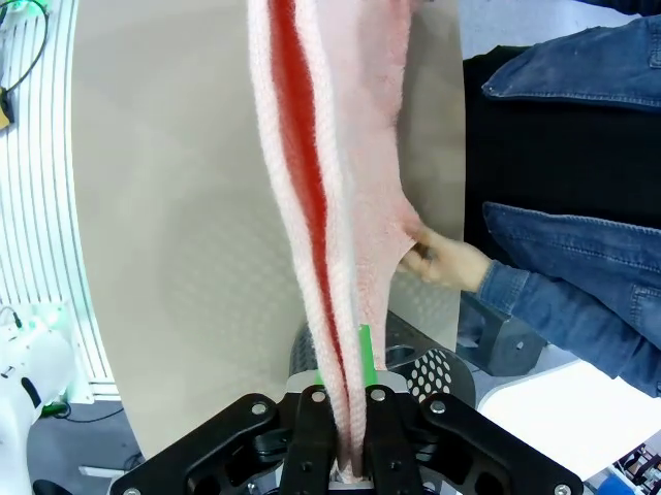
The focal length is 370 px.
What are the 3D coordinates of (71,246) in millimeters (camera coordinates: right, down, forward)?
(-496, -14, 595)

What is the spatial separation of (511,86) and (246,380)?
0.589 meters

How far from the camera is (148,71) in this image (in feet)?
1.434

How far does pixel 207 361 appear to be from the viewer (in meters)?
0.552

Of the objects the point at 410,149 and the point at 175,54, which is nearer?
the point at 175,54

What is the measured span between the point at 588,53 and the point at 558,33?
169.7cm

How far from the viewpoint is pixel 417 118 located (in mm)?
525

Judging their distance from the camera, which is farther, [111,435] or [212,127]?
[111,435]

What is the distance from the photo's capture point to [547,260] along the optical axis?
43.5 cm

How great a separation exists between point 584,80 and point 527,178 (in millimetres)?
157

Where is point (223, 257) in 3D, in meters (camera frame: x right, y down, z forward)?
(-0.154, 0.005, 0.520)

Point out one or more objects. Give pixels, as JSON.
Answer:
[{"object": "towel", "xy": [331, 206]}]

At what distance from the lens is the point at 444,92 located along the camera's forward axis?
523 mm

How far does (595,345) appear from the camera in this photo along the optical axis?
0.371 m

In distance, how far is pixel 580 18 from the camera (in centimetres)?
142.3

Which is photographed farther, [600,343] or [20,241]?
[20,241]

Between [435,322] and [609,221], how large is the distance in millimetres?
352

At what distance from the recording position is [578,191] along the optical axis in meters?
0.356
